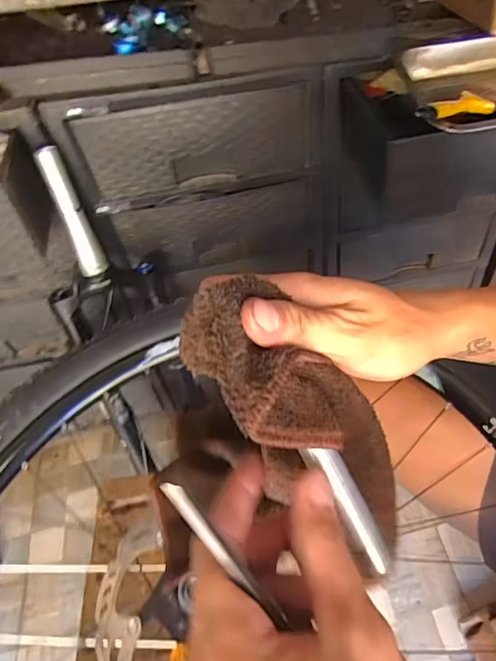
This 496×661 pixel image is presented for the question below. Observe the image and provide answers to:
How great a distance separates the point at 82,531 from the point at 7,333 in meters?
0.48

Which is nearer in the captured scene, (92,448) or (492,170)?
(492,170)

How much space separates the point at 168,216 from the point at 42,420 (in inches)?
13.80

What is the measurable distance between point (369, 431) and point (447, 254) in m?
0.79

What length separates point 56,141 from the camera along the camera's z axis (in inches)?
25.52

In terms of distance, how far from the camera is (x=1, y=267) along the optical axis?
0.65m

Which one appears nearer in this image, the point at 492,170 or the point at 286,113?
the point at 492,170

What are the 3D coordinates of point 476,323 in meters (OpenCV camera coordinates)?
(0.138, -0.005, 0.275)

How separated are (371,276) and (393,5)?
19.00 inches

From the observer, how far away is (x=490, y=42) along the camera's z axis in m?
0.62

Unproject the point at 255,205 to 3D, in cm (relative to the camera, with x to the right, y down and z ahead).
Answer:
(1.9, -20.6, 78.1)

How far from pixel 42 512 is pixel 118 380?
0.68 metres

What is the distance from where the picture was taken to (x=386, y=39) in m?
0.58

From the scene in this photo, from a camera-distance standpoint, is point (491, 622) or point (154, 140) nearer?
point (154, 140)

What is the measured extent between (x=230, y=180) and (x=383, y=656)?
672 mm

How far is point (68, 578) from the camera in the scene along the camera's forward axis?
1038 mm

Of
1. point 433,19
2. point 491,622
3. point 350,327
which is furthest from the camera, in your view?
point 491,622

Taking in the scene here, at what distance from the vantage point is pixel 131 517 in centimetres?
65.2

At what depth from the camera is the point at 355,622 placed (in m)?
0.18

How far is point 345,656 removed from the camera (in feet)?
0.55

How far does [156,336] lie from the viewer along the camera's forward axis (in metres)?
0.61

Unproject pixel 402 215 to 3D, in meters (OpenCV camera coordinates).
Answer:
(0.216, -0.160, 0.634)

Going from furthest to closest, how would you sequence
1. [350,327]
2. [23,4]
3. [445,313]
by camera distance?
[23,4] → [445,313] → [350,327]
